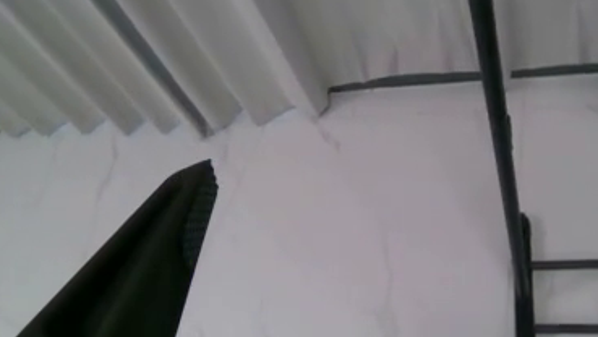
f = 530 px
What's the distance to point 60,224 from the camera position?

1.766 metres

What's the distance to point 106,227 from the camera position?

1.664 metres

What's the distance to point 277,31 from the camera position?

1.462 metres

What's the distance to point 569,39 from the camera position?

1.319 metres

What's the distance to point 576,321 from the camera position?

0.953 metres

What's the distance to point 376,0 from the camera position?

1.432 metres

